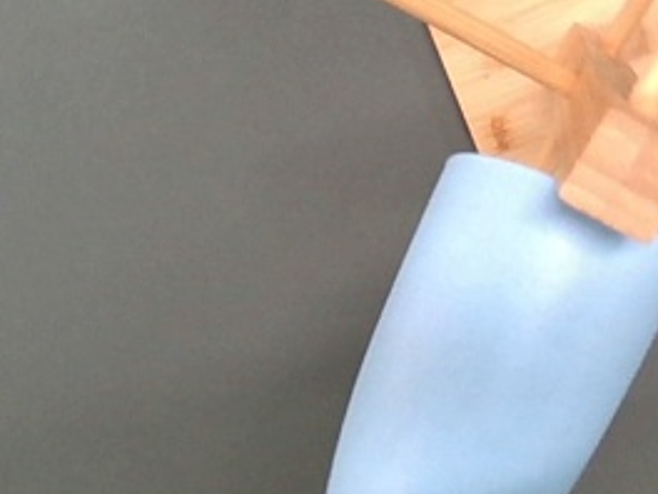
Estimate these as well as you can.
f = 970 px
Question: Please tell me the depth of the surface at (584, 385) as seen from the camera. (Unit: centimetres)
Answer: 25.0

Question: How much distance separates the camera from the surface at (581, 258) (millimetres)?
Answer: 241

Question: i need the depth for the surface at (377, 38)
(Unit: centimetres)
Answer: 55.7

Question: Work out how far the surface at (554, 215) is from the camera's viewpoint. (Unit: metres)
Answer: 0.240

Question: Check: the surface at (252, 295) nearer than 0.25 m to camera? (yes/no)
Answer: No

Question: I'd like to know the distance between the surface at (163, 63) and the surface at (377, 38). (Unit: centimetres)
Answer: 12.8

